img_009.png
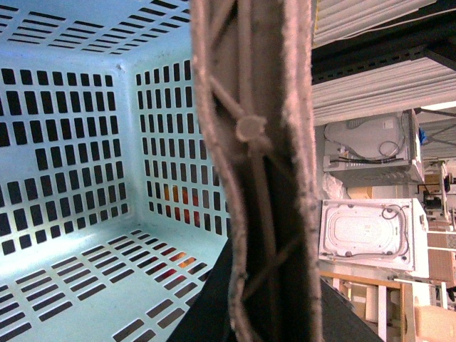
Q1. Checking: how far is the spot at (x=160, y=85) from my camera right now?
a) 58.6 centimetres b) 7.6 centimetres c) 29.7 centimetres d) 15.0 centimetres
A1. c) 29.7 centimetres

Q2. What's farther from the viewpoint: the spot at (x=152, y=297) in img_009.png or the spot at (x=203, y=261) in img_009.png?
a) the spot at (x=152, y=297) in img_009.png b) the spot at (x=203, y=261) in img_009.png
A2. b) the spot at (x=203, y=261) in img_009.png

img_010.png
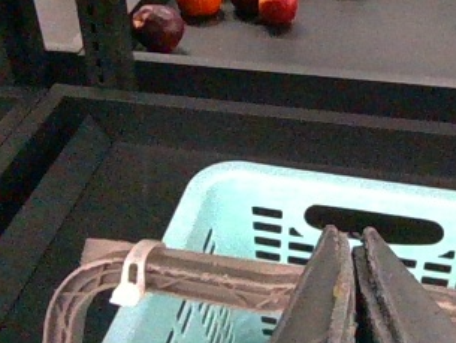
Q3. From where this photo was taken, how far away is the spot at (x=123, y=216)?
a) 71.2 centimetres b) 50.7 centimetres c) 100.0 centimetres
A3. a) 71.2 centimetres

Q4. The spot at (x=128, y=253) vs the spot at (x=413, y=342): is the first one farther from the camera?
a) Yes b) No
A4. a) Yes

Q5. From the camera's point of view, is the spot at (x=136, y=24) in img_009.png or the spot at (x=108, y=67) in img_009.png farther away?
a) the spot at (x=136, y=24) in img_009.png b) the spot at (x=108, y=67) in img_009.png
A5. b) the spot at (x=108, y=67) in img_009.png

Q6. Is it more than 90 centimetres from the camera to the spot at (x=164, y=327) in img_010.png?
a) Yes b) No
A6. b) No

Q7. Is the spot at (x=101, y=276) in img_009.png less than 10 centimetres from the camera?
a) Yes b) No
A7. b) No

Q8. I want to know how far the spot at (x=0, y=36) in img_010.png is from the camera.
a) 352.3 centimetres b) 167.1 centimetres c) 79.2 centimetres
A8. c) 79.2 centimetres

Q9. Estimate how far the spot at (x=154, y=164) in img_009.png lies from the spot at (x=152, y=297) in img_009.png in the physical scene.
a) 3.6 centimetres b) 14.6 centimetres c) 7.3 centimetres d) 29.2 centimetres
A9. b) 14.6 centimetres

